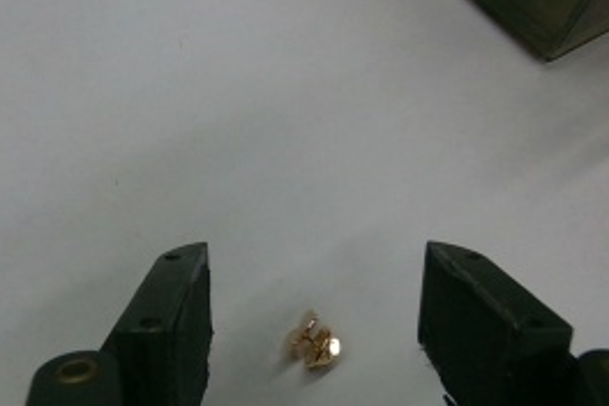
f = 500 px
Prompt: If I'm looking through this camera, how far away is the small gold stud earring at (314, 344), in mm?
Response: 128 millimeters from the camera.

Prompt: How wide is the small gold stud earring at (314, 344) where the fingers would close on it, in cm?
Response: Best guess: 1.2 centimeters.

